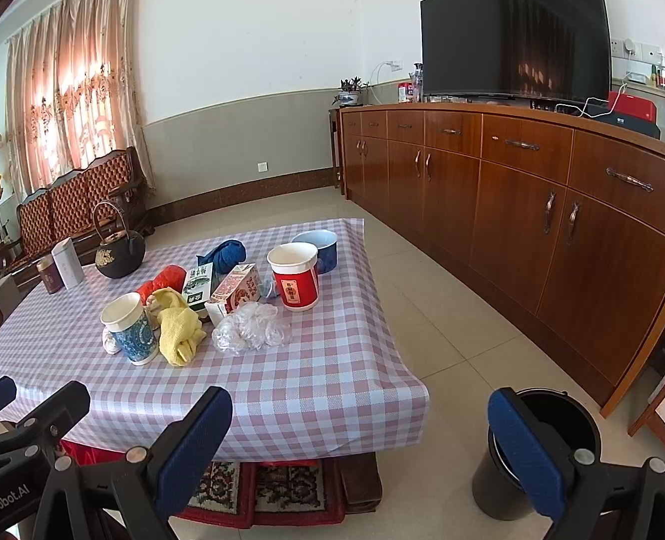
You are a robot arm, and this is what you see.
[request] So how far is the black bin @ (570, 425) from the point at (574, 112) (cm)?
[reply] Measured in 3D, the distance from the black bin @ (570, 425) to the point at (574, 112) is 99.7 cm.
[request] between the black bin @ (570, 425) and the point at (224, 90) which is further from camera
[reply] Of the black bin @ (570, 425) and the point at (224, 90), the more distant from the viewpoint is the point at (224, 90).
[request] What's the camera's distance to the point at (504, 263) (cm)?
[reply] The point at (504, 263) appears at a camera distance of 97.6 cm.
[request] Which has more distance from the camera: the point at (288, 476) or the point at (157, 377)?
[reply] Of the point at (157, 377) and the point at (288, 476), the camera is farther from the point at (288, 476).
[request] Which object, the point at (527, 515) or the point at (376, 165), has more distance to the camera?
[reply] Looking at the point at (527, 515) and the point at (376, 165), the one further back is the point at (376, 165).
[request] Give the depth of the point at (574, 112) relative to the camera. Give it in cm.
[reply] The point at (574, 112) has a depth from the camera of 71.2 cm.
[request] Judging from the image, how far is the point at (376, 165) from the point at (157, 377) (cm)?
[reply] Straight-line distance, the point at (376, 165) to the point at (157, 377): 176.4 cm.
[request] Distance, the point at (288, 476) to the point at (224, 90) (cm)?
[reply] Straight-line distance, the point at (288, 476) to the point at (224, 90): 286.1 cm.
